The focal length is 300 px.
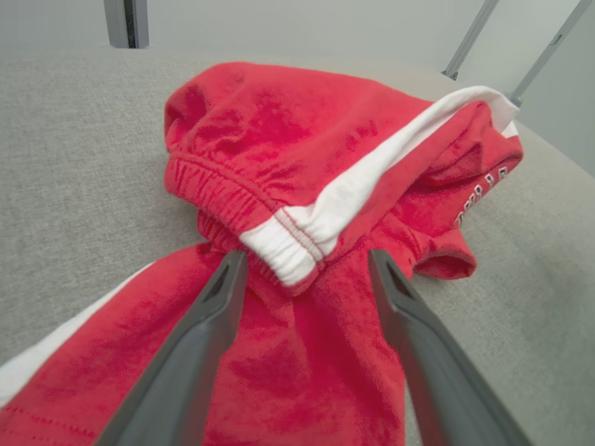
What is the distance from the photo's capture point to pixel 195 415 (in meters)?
0.062

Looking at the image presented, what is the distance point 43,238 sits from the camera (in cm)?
13.8

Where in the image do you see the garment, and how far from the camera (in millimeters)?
(290, 123), 134 millimeters

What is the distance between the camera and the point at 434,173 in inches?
6.51

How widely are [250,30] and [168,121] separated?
2.064ft

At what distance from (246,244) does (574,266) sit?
29.1cm

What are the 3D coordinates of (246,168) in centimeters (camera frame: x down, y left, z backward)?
(-2.1, 1.9, -12.0)

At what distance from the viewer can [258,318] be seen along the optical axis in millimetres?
125

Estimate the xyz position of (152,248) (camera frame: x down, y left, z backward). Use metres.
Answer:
(0.012, 0.069, -0.148)

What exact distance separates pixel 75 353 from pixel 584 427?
0.248m

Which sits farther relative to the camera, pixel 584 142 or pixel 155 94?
pixel 584 142

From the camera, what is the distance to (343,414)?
0.366 ft

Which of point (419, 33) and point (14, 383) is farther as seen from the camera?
point (419, 33)

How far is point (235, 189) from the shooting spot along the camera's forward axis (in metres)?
0.113

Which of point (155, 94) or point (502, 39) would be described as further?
point (502, 39)

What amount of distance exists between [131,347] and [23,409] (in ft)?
0.110

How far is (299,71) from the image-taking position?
6.00 inches

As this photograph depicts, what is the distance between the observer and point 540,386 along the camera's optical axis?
158 millimetres
